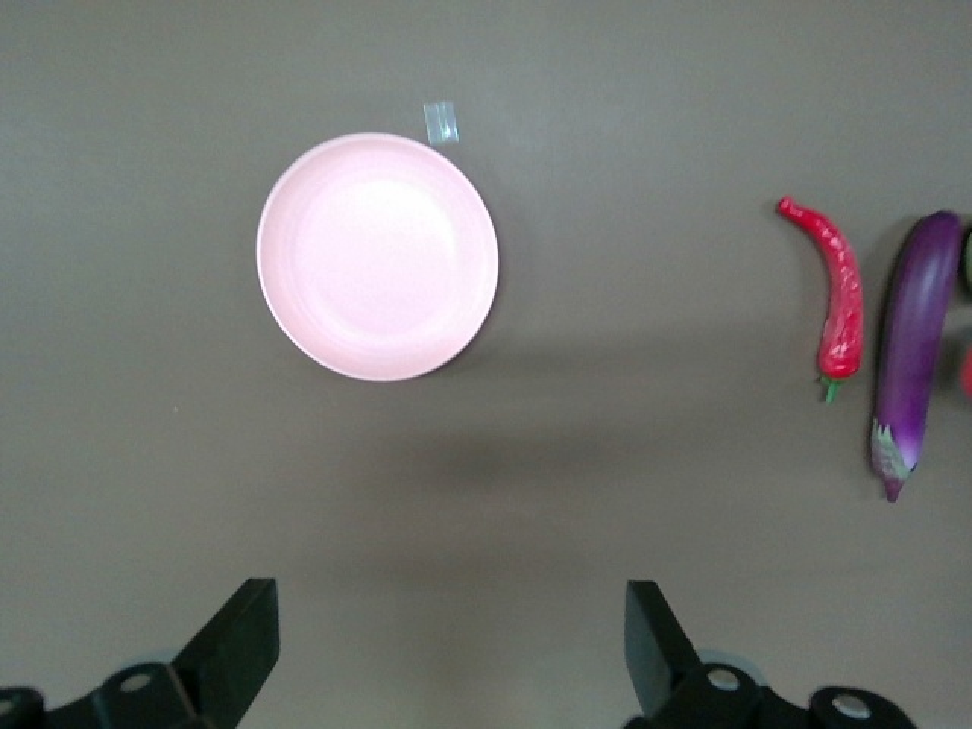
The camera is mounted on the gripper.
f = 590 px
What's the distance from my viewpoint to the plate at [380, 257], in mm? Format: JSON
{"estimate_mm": 494}

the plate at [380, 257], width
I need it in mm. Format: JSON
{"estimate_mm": 195}

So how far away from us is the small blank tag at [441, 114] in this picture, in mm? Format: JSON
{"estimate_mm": 472}

